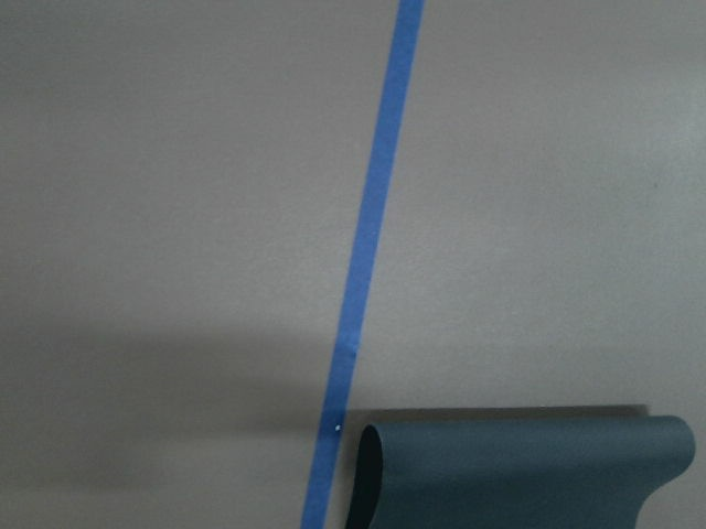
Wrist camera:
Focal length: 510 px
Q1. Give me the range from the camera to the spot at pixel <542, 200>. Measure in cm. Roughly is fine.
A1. Depth: 24 centimetres.

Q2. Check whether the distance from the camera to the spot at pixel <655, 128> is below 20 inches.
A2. yes

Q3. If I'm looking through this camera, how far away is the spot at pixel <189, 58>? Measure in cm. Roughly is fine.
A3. It's 18 centimetres away.

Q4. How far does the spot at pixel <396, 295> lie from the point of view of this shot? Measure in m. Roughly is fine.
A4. That's 0.22 metres.

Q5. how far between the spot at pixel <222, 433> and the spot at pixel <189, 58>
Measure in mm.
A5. Somewhere around 139 millimetres.

